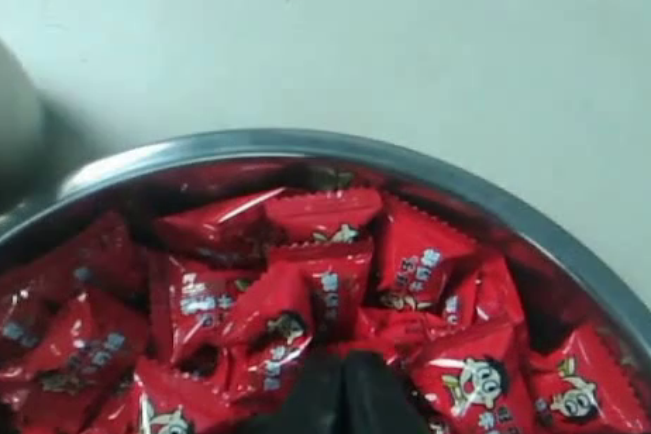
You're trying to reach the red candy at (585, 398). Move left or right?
From the hand's current position, the red candy at (585, 398) is to the right.
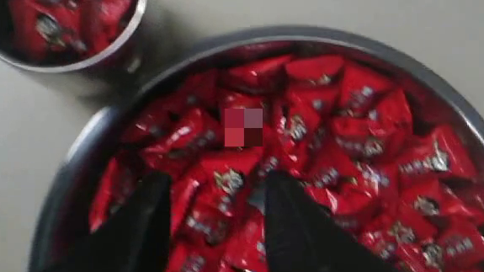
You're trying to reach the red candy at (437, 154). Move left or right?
From the hand's current position, the red candy at (437, 154) is to the right.
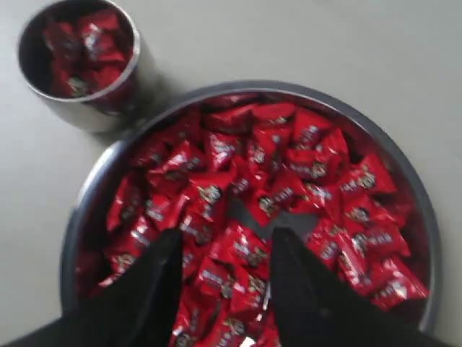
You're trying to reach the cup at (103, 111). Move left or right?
From the hand's current position, the cup at (103, 111) is to the left.
